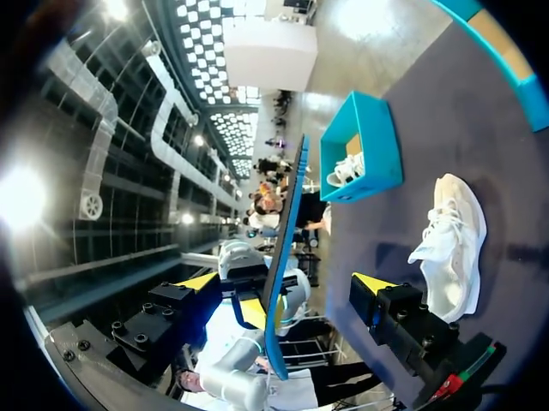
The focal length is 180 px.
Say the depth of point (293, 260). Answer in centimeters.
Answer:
about 341.4 centimeters
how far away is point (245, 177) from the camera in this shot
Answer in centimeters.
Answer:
about 724.2 centimeters
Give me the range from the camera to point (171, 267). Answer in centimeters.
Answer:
about 512.4 centimeters
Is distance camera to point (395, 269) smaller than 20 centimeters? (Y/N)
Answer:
N
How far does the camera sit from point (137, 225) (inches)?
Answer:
about 149.5 inches
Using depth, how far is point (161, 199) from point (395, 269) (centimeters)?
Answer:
about 624.4 centimeters
